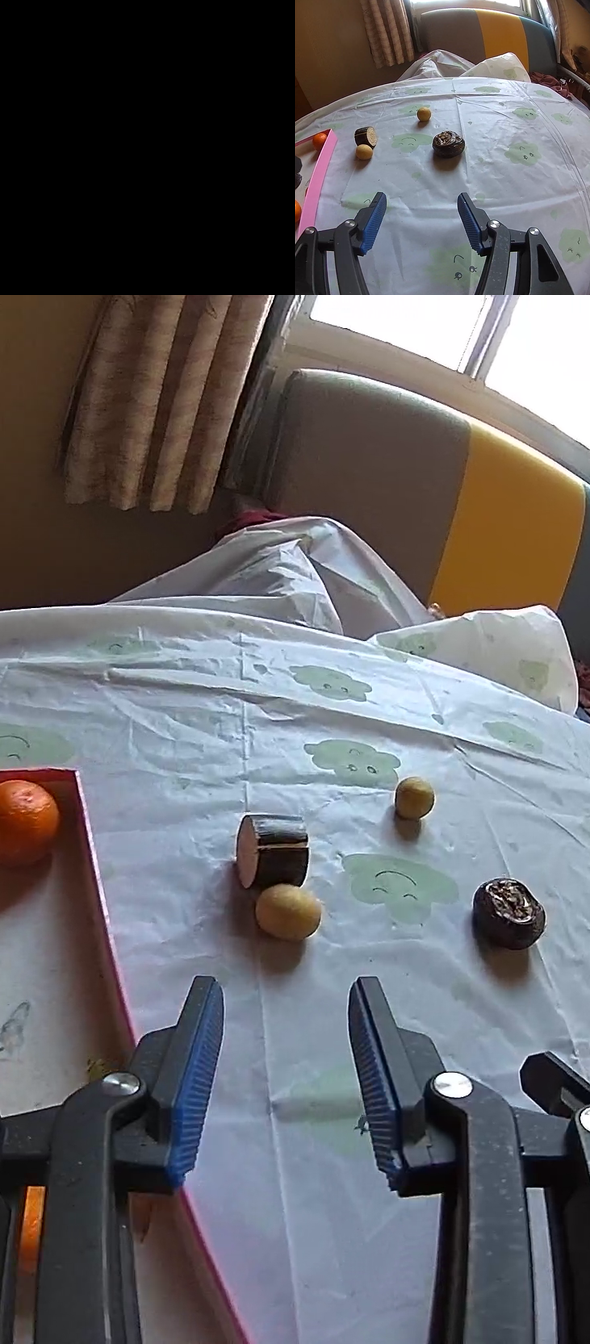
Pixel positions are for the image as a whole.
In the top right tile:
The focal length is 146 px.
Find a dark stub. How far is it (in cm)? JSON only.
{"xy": [366, 137], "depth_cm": 21.9}
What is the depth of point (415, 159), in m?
0.204
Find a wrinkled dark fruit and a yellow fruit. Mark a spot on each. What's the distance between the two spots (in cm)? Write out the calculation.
Wrinkled dark fruit: at (448, 145), depth ≈ 18.0 cm
Yellow fruit: at (363, 152), depth ≈ 21.2 cm
Gap in the image plane ≈ 12.2 cm
Depth gap = 21.2 - 18.0 = 3.2 cm
Distance = sqrt(gap in the image plane^2 + depth gap^2) = sqrt(12.2^2 + 3.2^2) = 12.6 cm
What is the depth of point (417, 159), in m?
0.203
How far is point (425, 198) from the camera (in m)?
0.160
